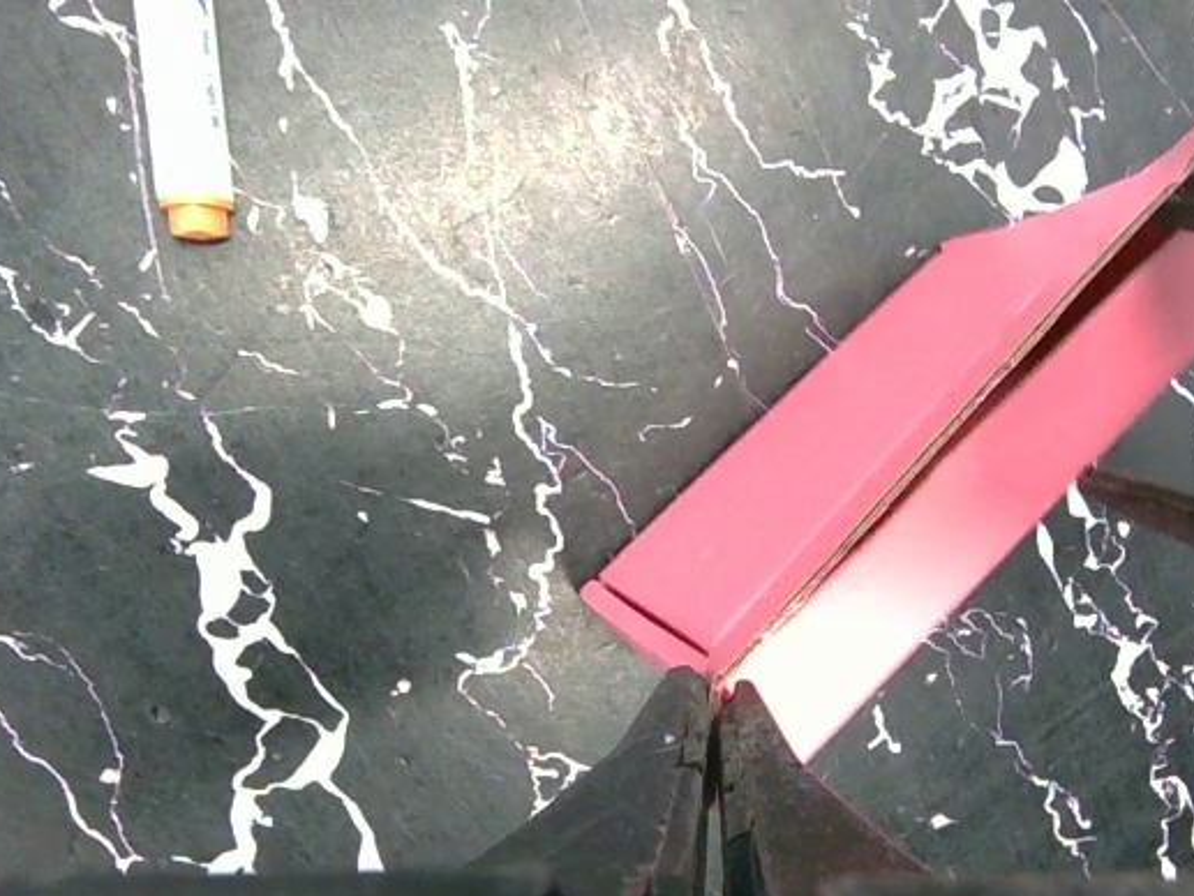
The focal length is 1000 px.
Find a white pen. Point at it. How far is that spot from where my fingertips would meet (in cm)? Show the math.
Where the fingertips would meet: pixel (712, 683), depth ≈ 14.9 cm
White pen: pixel (172, 98), depth ≈ 18.2 cm
Forward = object depth - fingertip depth = 18.2 - 14.9 = 3.3 cm
Right of the fingertips ≈ -10.0 cm
Down from the fingertips ≈ -10.3 cm
Total distance = √(forward² + right² + down²) = √(3.3² + (-10.0)² + (-10.3)²) = 14.7 cm
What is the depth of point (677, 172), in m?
0.224
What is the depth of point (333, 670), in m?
0.218
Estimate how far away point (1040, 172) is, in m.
0.255
